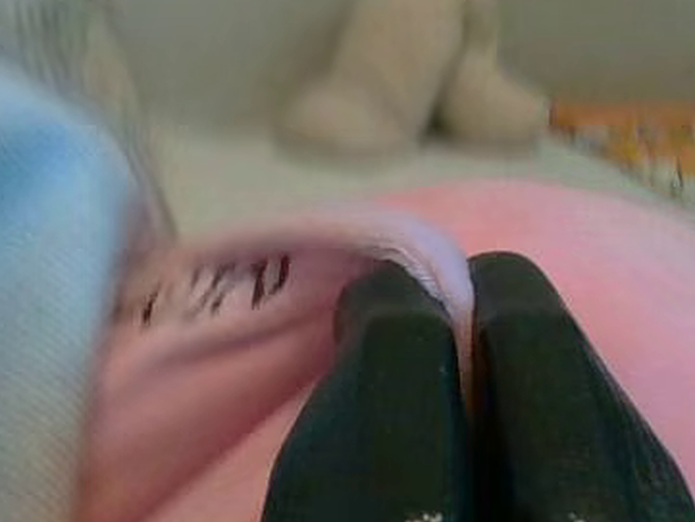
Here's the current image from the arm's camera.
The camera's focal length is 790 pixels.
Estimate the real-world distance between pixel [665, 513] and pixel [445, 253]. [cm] About 3.7 cm apart.
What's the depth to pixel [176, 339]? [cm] Depth: 10.6 cm.
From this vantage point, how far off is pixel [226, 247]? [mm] The camera is 107 mm from pixel [226, 247].
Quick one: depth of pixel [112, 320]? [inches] I'd estimate 4.4 in.
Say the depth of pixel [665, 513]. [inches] Depth: 2.5 in.
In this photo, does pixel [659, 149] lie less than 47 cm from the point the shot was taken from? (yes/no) no
